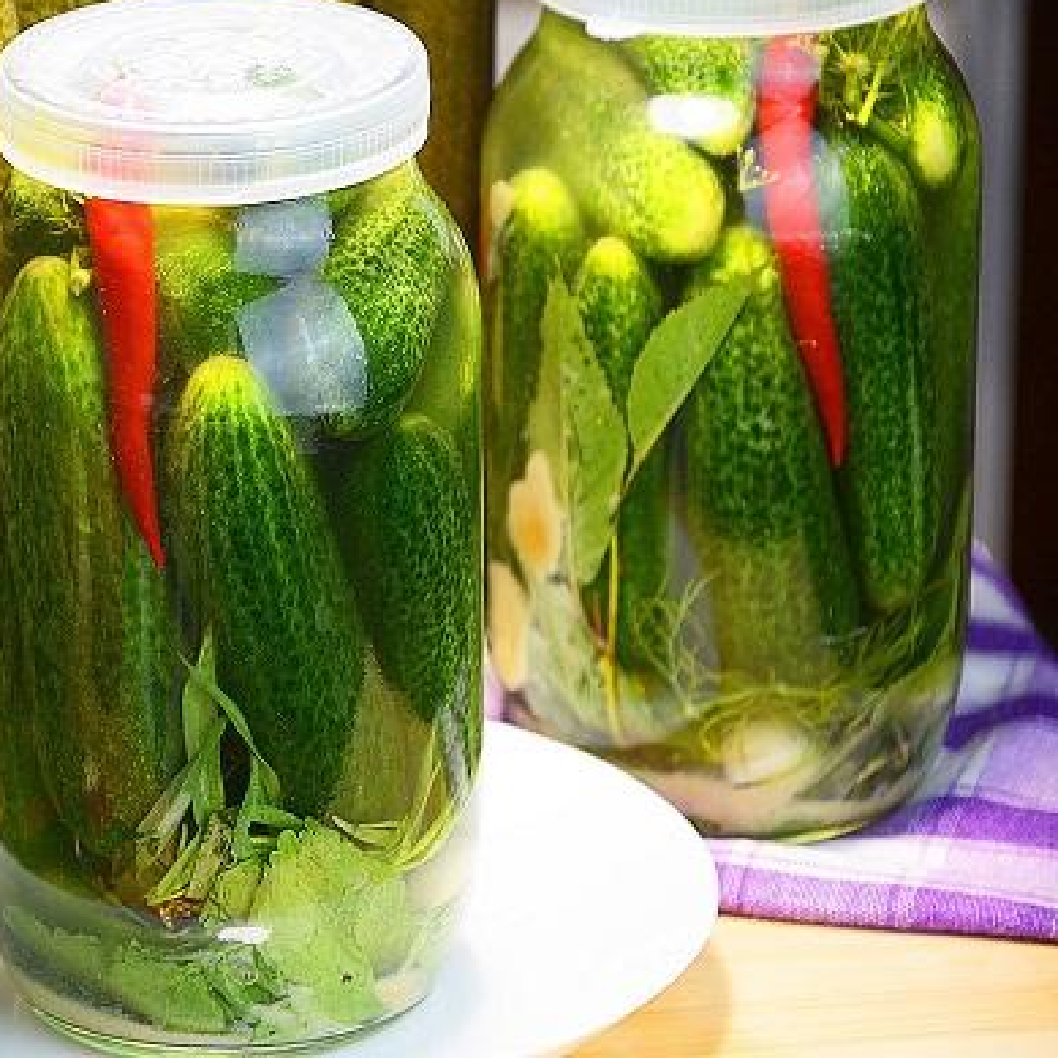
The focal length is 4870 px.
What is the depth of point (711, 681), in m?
1.123
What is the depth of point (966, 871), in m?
1.126
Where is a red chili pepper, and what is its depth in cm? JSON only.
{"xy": [803, 229], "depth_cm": 108.7}
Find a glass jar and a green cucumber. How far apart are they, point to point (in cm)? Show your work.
Glass jar: pixel (218, 523), depth ~ 97.7 cm
Green cucumber: pixel (72, 569), depth ~ 99.5 cm
Gap across the image ~ 3.2 cm
Depth gap = 99.5 - 97.7 = 1.8 cm
Straight-line distance = sqrt(gap across the image**2 + depth gap**2) = sqrt(3.2**2 + 1.8**2) = 3.7 cm
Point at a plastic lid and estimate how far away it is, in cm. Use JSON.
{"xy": [213, 96], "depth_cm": 98.0}
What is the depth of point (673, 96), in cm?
109.4
